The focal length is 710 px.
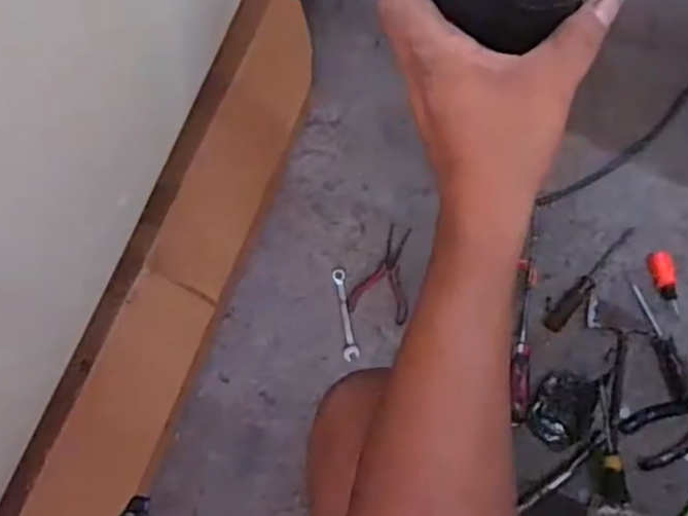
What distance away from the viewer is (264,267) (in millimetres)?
1063

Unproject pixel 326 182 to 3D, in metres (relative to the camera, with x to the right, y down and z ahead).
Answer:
(-0.027, -0.116, 1.086)

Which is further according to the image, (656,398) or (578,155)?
(578,155)

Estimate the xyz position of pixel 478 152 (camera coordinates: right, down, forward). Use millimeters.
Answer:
(69, -54, 366)

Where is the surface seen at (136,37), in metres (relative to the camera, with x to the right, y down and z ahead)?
(-0.129, -0.137, 0.441)

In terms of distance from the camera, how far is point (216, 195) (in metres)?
0.76

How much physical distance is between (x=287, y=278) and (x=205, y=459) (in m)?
0.28

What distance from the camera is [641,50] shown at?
3.798 ft

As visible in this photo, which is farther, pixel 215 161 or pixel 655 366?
pixel 655 366

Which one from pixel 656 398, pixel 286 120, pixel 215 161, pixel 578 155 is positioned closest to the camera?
pixel 215 161

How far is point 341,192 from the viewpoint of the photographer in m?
1.07

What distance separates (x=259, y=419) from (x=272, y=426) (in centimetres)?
1.9

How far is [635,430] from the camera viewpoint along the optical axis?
0.95 metres

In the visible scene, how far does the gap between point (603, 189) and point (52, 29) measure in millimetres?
920

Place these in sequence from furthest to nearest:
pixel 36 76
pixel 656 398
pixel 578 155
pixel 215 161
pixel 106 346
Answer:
pixel 578 155 > pixel 656 398 > pixel 215 161 > pixel 106 346 > pixel 36 76

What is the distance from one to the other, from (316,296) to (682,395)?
20.25 inches

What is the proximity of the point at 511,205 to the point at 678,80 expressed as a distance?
92.4 centimetres

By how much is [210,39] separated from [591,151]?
0.77 metres

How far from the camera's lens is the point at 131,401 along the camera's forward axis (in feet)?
2.33

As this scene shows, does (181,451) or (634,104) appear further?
(634,104)

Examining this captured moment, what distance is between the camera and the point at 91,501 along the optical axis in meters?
0.69

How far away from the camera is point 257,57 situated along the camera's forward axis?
0.79 m

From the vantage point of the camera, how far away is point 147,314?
71.2cm
